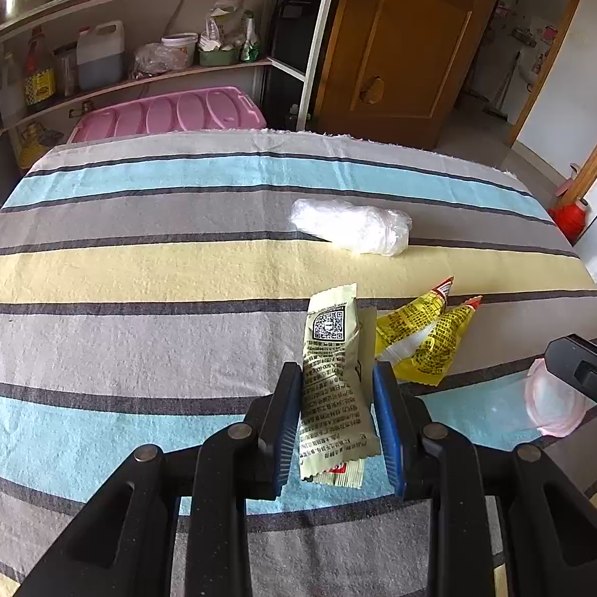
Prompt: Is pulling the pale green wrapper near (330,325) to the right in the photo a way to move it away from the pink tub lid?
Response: yes

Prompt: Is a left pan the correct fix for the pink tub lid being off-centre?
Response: yes

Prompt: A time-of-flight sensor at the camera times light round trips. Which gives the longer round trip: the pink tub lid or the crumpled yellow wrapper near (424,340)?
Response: the pink tub lid

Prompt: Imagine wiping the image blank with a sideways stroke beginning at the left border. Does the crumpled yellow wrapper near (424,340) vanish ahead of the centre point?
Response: no

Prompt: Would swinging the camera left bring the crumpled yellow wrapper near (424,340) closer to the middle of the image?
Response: no

